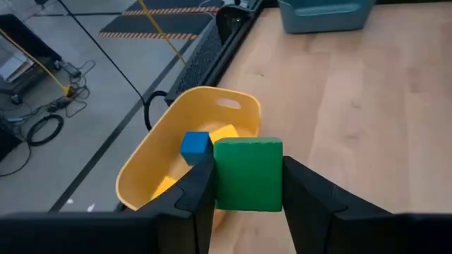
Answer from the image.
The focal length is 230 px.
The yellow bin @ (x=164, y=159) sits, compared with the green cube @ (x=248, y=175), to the left in the photo.
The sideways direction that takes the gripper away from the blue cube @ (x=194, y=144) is right.
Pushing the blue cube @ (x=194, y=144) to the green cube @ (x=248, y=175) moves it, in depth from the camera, closer
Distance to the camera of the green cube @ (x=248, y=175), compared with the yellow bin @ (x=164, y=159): closer.
